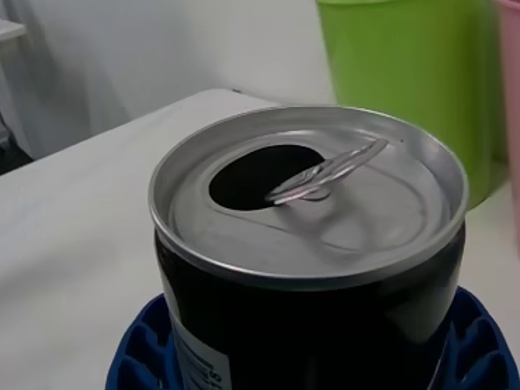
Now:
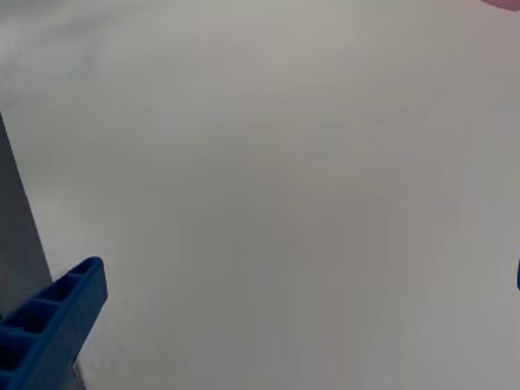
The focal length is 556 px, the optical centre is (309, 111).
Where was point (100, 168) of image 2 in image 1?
out of view
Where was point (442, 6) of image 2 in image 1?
[514, 303]
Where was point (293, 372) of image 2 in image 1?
out of view
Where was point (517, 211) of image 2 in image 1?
out of view
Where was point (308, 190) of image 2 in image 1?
out of view
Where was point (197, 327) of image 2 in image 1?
out of view
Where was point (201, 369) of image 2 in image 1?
out of view
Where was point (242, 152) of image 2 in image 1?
out of view
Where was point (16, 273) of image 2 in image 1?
out of view
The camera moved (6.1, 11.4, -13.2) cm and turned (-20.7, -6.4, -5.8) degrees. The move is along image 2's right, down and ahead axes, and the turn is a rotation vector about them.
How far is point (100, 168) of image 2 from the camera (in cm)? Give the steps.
In image 1: out of view, so can't triangulate
Depth by eye: about 44.9 cm
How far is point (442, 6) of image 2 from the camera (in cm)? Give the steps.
In image 1: (514, 303)
Lens distortion: small
With the camera's turn undone = (514, 303) rotated by (20.7, 6.4, 5.8) degrees = (562, 121)
Shift in x = 562 - 442 = 120 px
Pixels from centre = 562 - 309 = 253 px
Depth = (focal length * move right - pixels from centre * move ahead) / shift = (556 * 6.1 - 253 * (-13.2)) / 120 = (3391.6 - (-3339.6)) / 120 = 6731.2 / 120 = 56.1 cm
